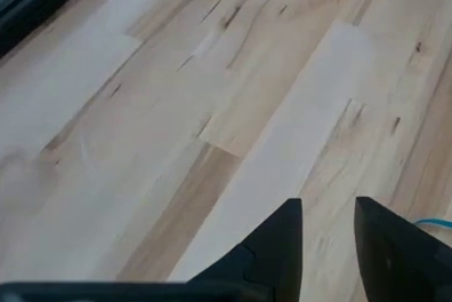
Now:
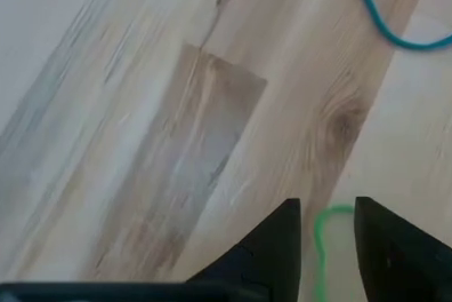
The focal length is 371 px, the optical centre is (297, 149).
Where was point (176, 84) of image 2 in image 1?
out of view
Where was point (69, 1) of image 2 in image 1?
out of view
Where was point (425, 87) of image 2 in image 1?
out of view
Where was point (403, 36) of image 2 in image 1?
out of view
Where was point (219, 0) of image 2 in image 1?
out of view
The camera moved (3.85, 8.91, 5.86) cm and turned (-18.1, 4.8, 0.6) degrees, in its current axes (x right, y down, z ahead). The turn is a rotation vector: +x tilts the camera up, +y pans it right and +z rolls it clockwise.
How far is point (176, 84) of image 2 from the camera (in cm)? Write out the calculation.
Match in image 1: out of view, so can't triangulate
Estimated depth ≈ 15.4 cm
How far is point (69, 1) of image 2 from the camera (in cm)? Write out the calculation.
Match in image 1: out of view, so can't triangulate
Estimated depth ≈ 15.8 cm
